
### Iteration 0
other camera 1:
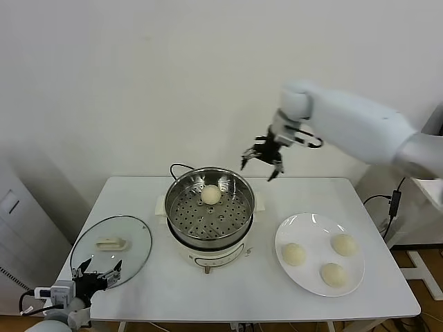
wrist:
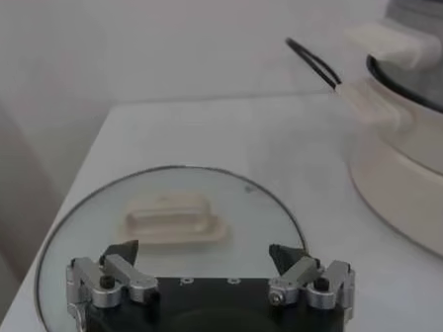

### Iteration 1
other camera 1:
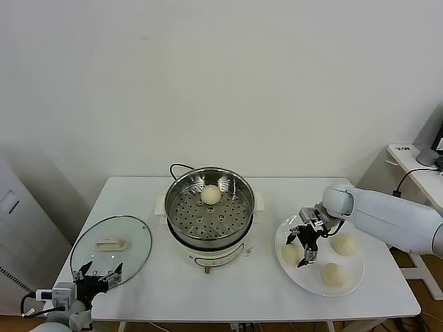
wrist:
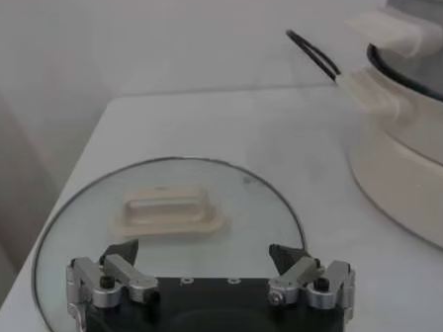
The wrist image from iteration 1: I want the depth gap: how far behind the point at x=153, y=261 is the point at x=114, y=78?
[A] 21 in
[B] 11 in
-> B
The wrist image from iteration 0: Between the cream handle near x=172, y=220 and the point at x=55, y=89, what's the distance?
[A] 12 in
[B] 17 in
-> B
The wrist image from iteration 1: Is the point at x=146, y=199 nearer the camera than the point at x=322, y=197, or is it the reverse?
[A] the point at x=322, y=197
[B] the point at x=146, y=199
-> B
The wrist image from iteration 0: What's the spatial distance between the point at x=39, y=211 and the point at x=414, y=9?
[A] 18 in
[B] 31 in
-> B
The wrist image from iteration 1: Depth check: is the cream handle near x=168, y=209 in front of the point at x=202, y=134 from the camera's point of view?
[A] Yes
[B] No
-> A
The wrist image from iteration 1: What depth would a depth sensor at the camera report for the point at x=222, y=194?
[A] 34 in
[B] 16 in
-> B
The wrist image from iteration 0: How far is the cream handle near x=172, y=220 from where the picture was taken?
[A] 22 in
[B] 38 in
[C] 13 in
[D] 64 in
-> C
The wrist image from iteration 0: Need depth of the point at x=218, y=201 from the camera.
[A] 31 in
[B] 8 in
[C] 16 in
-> C
